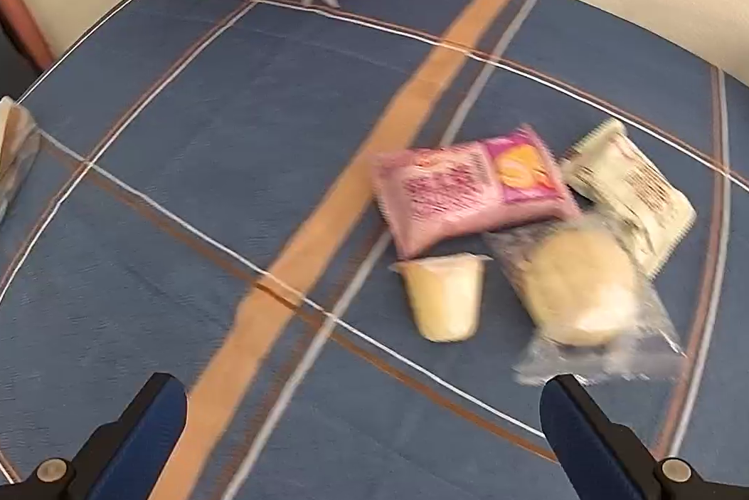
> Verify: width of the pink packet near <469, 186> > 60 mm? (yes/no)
No
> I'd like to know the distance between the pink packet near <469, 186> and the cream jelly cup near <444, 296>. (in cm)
5.8 cm
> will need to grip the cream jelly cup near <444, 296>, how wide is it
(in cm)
3.5 cm
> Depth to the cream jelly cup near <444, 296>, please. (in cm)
19.6 cm
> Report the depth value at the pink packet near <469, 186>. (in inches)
8.4 in
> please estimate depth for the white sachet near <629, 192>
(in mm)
223 mm
